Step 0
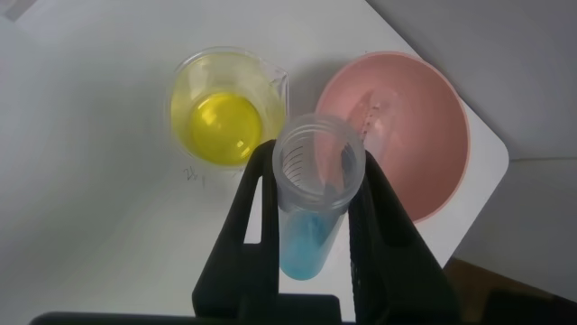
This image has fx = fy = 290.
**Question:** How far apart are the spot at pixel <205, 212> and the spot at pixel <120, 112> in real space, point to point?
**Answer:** approximately 12.1 cm

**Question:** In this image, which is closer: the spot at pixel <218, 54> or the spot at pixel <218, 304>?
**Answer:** the spot at pixel <218, 304>

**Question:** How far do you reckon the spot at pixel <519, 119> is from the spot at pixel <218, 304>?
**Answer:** approximately 37.7 cm

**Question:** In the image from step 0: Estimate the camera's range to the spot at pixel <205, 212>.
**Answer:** approximately 28.1 cm

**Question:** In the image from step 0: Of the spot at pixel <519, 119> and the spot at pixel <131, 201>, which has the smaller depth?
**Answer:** the spot at pixel <131, 201>

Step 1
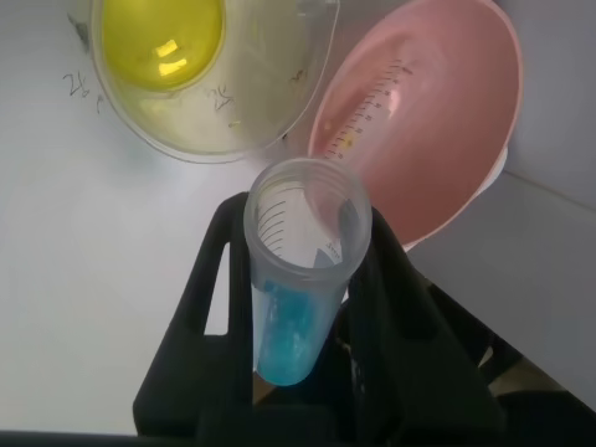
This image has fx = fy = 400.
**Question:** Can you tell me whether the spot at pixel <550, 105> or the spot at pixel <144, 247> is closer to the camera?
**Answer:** the spot at pixel <144, 247>

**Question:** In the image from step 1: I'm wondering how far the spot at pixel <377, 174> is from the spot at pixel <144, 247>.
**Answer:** approximately 17.4 cm

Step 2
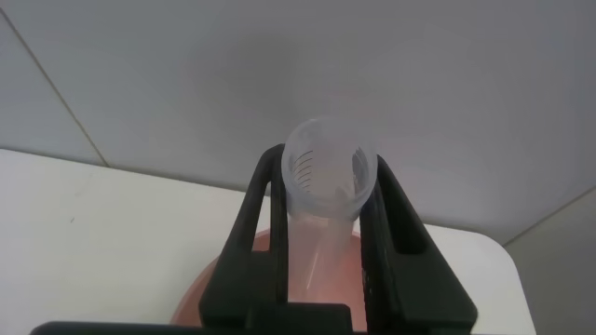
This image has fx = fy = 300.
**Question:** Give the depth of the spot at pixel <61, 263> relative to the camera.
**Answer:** approximately 23.0 cm

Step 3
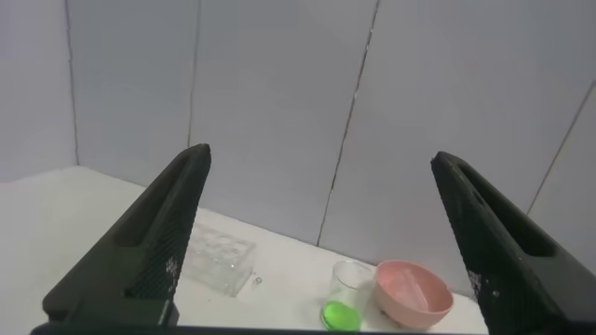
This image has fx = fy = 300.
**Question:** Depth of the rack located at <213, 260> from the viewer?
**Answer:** approximately 61.4 cm

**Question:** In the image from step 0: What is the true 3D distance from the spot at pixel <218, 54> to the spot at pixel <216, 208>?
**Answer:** approximately 15.1 cm

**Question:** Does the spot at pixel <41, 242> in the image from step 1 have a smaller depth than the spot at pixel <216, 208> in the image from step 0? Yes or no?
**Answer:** yes

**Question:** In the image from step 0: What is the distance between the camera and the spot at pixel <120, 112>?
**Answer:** approximately 26.8 cm

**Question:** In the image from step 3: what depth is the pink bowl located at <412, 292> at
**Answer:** approximately 63.0 cm

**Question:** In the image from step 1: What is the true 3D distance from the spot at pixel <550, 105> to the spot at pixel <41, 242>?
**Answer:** approximately 37.4 cm

